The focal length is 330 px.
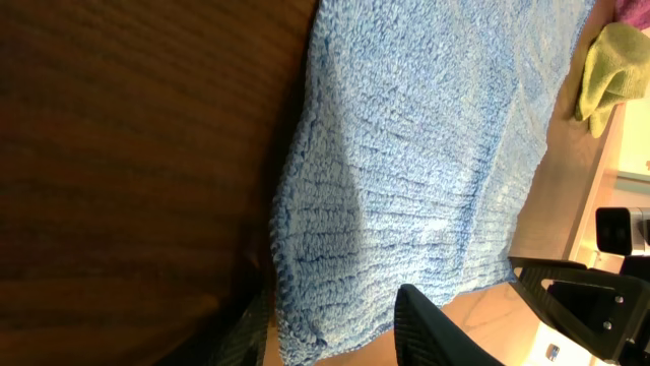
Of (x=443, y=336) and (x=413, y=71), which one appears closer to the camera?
(x=443, y=336)

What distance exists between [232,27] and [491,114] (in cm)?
17.0

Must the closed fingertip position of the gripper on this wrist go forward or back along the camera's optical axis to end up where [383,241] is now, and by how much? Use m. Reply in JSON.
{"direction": "forward", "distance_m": 0.041}

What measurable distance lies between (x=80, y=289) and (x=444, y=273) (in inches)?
6.95

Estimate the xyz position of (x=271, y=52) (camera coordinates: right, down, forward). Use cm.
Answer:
(-1.4, -3.2, 8.1)

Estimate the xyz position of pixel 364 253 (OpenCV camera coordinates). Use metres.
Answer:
(0.014, 0.026, 0.125)

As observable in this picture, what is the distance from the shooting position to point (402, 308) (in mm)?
85

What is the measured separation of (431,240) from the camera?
17.1 centimetres

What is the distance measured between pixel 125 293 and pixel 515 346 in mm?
644

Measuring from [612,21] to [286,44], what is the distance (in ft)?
1.957

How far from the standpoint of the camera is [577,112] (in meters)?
0.429

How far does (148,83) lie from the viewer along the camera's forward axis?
0.207 feet

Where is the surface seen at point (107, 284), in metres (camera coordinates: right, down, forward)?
(-0.045, 0.021, 0.067)

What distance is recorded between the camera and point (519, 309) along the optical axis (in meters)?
0.473

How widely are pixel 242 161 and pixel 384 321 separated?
0.340 ft

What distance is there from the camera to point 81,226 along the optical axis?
0.200ft

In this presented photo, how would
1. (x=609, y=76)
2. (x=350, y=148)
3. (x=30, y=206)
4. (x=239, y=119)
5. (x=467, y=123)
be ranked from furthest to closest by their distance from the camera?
(x=609, y=76) → (x=467, y=123) → (x=350, y=148) → (x=239, y=119) → (x=30, y=206)

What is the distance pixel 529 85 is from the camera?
9.51 inches

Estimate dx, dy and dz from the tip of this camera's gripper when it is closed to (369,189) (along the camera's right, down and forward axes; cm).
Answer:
(1.6, -3.2, 2.5)

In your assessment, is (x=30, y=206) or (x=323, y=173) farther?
(x=323, y=173)

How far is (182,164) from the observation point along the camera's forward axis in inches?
2.84

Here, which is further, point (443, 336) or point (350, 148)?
point (350, 148)

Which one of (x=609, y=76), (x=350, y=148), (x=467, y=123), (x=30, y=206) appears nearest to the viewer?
(x=30, y=206)

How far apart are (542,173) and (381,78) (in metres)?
0.342

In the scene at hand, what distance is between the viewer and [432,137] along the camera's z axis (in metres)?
0.148

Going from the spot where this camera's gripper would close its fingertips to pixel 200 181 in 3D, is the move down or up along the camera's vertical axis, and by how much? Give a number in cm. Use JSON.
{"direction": "up", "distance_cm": 3.4}

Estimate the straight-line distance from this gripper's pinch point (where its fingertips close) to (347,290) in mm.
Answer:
25
